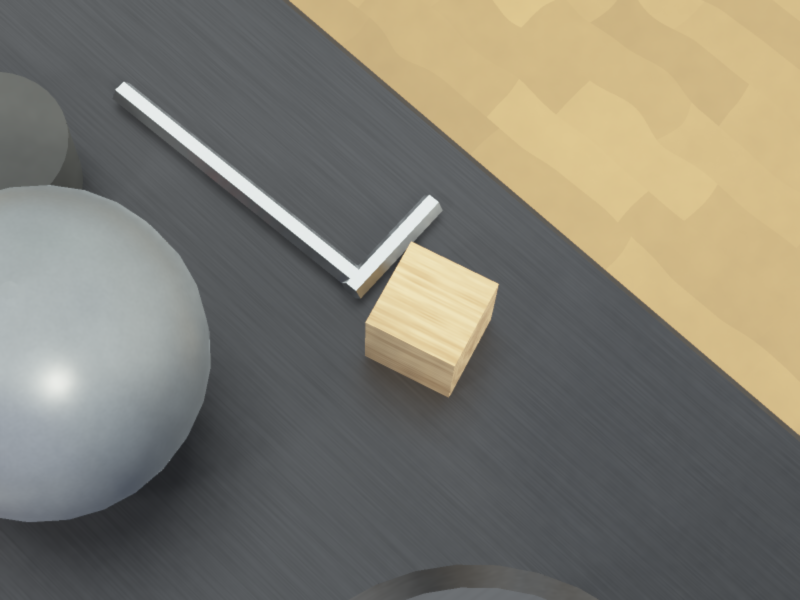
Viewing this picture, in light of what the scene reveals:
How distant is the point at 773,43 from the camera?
1433 millimetres

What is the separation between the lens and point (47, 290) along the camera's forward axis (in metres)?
0.292

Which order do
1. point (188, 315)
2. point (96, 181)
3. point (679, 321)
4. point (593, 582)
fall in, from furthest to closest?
1. point (679, 321)
2. point (96, 181)
3. point (593, 582)
4. point (188, 315)

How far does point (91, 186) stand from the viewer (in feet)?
1.224

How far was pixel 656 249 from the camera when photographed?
1356 mm

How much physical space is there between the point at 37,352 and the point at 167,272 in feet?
0.106

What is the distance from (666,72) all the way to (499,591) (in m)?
1.244

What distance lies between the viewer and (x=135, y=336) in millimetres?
298

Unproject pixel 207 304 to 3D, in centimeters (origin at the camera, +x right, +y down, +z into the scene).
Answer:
(-4.3, 0.1, 36.3)

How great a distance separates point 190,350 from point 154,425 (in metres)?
0.016

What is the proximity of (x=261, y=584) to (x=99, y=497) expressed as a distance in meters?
0.048

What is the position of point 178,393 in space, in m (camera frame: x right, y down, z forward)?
(-0.042, 0.018, 0.308)

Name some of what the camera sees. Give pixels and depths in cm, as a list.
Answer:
- hex key (274,210): 36.7 cm

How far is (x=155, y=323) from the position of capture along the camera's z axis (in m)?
0.302

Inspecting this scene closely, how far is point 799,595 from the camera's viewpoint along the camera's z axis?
0.343m

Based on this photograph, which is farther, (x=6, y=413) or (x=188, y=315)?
(x=188, y=315)

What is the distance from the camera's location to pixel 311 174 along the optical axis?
0.376m

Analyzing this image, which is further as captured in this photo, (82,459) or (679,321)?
(679,321)
